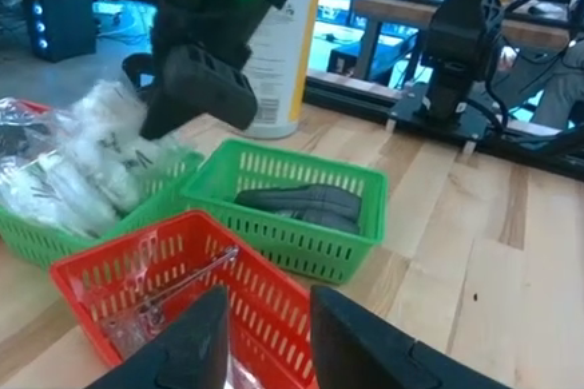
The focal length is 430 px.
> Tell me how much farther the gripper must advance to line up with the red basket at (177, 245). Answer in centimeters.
19.0 cm.
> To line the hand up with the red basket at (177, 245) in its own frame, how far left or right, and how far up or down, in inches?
2.1 in left; 2.5 in down.
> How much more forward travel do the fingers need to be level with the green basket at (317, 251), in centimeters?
20.1 cm.
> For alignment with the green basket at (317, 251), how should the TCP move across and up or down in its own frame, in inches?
2.0 in right; 2.9 in down.
